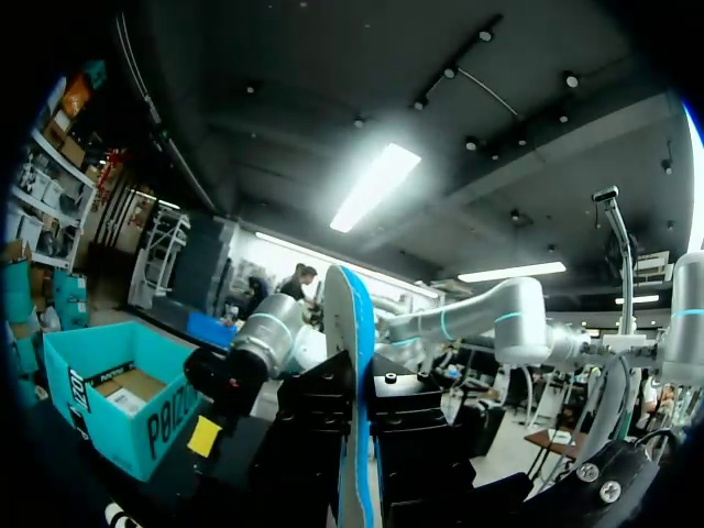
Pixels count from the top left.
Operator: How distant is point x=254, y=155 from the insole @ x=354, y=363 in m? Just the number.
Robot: 3.47
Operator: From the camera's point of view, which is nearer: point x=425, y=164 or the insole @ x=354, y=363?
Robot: insole @ x=354, y=363
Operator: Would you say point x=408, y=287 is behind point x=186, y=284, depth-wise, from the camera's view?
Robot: Yes.
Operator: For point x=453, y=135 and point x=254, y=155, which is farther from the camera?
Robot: point x=254, y=155
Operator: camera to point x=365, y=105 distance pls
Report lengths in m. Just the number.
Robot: 1.70
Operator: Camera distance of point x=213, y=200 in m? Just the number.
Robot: 3.67
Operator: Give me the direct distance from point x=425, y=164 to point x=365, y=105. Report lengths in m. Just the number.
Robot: 0.92
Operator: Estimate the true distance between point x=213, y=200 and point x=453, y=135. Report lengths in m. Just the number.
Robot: 4.11
